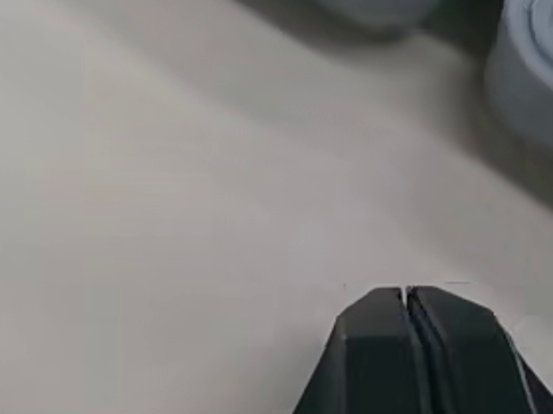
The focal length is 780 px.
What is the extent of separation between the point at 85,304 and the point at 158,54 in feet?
0.139

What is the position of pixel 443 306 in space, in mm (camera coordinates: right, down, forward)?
(19, 11, 85)

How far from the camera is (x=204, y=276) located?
113 millimetres

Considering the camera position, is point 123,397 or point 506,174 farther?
point 506,174

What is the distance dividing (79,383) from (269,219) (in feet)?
0.117

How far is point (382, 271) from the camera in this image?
11.6 centimetres

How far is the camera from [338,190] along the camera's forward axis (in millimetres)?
120

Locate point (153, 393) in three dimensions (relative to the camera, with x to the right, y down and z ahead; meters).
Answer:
(-0.016, 0.025, 0.105)

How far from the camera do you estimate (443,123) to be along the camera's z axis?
0.127 metres

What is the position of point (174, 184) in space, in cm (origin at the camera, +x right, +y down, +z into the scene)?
(-1.5, -0.3, 11.8)

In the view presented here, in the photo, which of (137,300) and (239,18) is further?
(239,18)

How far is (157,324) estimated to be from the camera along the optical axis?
0.109 m

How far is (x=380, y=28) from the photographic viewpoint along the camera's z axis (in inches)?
5.17

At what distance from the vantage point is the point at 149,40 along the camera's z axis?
12.8cm

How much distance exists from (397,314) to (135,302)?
0.137 ft

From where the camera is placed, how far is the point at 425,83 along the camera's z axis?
129mm

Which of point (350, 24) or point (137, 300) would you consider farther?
point (350, 24)

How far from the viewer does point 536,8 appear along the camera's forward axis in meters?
0.121

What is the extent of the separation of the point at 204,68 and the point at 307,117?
0.060 ft

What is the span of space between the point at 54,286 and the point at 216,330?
0.076 ft
